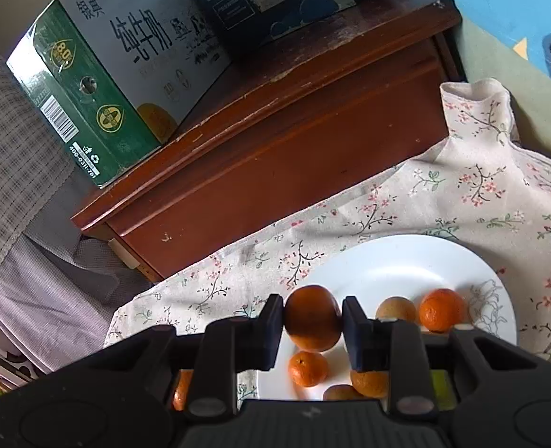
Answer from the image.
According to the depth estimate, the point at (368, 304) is 278 millimeters from the camera.
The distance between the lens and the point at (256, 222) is 415 millimeters.
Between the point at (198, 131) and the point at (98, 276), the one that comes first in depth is the point at (198, 131).
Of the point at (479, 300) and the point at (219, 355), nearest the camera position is the point at (219, 355).
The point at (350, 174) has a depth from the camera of 373 millimeters.
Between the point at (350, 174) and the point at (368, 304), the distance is 154 millimeters.
